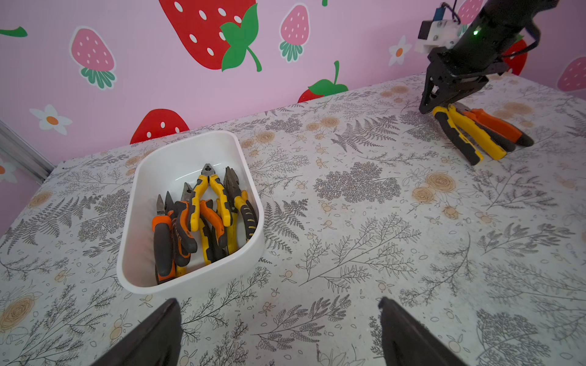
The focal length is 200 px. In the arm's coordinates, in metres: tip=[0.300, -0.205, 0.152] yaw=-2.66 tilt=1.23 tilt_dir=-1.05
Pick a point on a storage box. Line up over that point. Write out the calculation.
Storage box: pixel (168, 171)
Spot straight below the gripper: (303, 354)
Error right in the picture ≈ -0.215 m
Error up in the picture ≈ 0.236 m
Picture right, in the arm's axes = (cos(yaw), sin(yaw)) = (cos(-2.66), sin(-2.66)) = (-0.886, -0.463)
Picture up, in the arm's axes = (-sin(yaw), cos(yaw)) = (0.463, -0.886)
Move = error right * picture right + error up * picture up = -0.215 * (-0.886, -0.463) + 0.236 * (0.463, -0.886) = (0.300, -0.110) m
Goal = tip + move = (0.300, -0.205) + (0.300, -0.110) = (0.600, -0.315) m
Distance to move = sqrt(0.300^2 + (-0.110)^2) = 0.320 m
Lined up before moving (within 0.02 m)? 0.320 >= 0.02, so no
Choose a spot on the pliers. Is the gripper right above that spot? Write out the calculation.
Pliers: pixel (197, 203)
Spot straight below the gripper: (303, 354)
Error right in the picture ≈ -0.125 m
Error up in the picture ≈ 0.142 m
Picture right, in the arm's axes = (cos(yaw), sin(yaw)) = (cos(-2.66), sin(-2.66)) = (-0.886, -0.463)
Picture up, in the arm's axes = (-sin(yaw), cos(yaw)) = (0.463, -0.886)
Move = error right * picture right + error up * picture up = -0.125 * (-0.886, -0.463) + 0.142 * (0.463, -0.886) = (0.176, -0.068) m
Goal = tip + move = (0.300, -0.205) + (0.176, -0.068) = (0.476, -0.273) m
Distance to move = sqrt(0.176^2 + (-0.068)^2) = 0.189 m
Lined up (within 0.02 m)? 0.189 >= 0.02, so no
